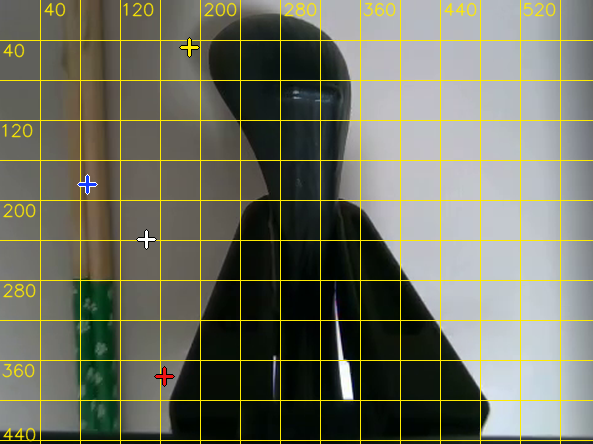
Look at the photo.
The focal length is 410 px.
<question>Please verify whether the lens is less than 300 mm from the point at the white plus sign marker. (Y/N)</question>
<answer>Y</answer>
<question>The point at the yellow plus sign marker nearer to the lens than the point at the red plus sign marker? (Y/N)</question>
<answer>Y</answer>
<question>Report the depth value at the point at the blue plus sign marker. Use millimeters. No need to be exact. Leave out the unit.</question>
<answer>148</answer>
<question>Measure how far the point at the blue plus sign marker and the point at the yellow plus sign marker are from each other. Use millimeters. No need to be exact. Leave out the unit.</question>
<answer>64</answer>
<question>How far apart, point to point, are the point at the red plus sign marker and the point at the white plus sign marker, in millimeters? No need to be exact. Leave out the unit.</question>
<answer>60</answer>
